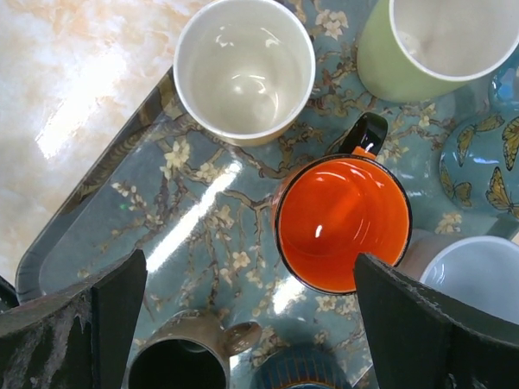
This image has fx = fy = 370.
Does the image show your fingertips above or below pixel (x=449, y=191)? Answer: Below.
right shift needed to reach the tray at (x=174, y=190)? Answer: No.
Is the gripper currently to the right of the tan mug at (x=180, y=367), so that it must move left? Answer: Yes.
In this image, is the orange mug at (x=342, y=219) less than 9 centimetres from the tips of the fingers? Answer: No.
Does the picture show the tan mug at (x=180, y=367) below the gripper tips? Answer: Yes.
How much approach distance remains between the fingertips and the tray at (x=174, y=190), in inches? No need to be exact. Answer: 5 inches.
